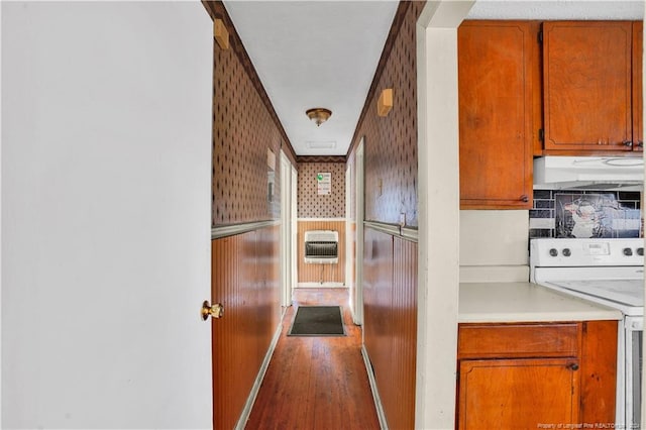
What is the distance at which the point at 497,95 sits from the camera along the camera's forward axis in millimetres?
1424

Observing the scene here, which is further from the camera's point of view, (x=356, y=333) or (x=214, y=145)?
(x=356, y=333)

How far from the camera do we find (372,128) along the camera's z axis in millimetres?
2367

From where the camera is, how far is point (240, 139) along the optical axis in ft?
6.06

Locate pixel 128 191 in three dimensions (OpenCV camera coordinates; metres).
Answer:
(-0.38, -0.05, 0.61)

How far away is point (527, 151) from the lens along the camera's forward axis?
1445 millimetres

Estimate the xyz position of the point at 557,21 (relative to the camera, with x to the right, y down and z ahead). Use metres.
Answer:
(1.09, -0.90, 1.46)

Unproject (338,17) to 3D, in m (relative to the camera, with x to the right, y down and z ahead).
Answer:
(0.08, -0.95, 1.51)

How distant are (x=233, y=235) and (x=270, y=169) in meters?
1.31

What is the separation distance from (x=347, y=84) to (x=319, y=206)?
3.04m

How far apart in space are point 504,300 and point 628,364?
0.44 metres

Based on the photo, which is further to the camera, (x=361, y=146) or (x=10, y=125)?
(x=361, y=146)

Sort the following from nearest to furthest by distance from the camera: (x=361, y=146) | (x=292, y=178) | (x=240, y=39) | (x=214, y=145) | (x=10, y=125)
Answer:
(x=10, y=125) < (x=214, y=145) < (x=240, y=39) < (x=361, y=146) < (x=292, y=178)

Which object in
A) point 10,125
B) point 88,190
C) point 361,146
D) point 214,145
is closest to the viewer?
point 10,125

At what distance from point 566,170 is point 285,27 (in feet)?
4.97

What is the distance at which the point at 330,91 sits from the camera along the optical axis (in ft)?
7.97

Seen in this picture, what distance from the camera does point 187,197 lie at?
0.87m

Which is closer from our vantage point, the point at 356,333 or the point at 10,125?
the point at 10,125

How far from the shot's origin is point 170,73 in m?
0.78

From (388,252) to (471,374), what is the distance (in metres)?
0.79

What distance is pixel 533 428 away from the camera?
3.93 ft

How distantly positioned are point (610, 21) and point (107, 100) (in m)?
2.07

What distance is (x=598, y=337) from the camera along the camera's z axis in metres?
1.20
